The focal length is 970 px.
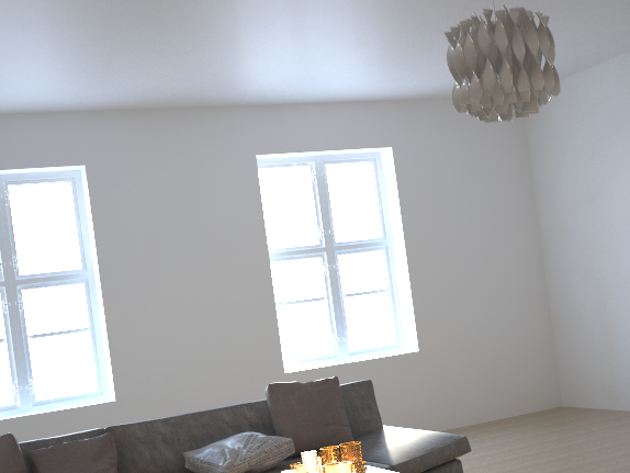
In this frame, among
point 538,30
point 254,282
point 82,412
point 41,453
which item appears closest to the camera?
point 538,30

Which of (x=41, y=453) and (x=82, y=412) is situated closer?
(x=41, y=453)

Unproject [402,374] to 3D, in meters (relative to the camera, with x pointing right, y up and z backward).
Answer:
(0.72, -1.13, -7.92)

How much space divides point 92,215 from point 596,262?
13.2ft

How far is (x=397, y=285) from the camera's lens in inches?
324

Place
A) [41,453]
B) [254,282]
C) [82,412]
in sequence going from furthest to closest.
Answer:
[254,282]
[82,412]
[41,453]

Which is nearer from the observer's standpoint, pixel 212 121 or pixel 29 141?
pixel 29 141

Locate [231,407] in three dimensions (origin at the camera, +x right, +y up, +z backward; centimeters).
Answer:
(-43, -89, -501)

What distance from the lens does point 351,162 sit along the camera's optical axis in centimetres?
822

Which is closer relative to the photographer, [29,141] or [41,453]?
[41,453]

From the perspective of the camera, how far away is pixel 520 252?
851cm

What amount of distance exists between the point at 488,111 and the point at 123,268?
447cm

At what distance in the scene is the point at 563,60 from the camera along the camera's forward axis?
7450mm

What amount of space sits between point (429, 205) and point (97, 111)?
281cm

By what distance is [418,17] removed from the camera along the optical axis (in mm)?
5772

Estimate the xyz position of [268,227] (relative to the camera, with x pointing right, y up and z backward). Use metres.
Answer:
(-0.37, 0.07, -7.88)

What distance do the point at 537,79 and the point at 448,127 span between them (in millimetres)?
5333

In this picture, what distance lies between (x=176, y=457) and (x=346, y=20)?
263cm

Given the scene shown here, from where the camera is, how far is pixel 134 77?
636 cm

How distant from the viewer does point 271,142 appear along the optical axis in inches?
303

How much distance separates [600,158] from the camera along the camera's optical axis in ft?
25.5

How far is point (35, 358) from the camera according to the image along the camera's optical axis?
278 inches

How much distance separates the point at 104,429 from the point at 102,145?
2.99 m
